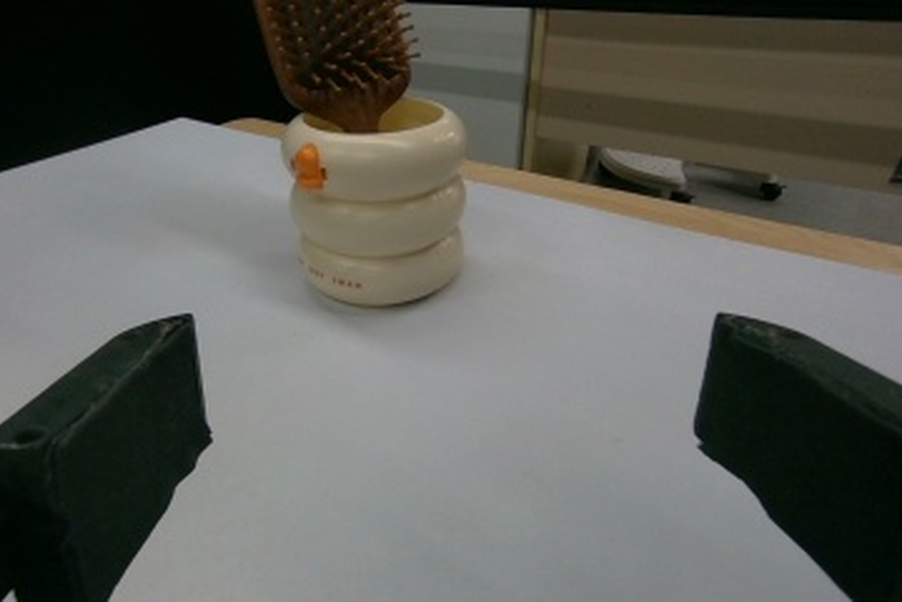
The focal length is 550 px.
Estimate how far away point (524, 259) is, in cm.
36.2
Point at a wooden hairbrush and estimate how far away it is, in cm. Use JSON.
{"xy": [339, 48], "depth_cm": 29.3}
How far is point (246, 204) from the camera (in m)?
0.449
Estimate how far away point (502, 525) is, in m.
0.200
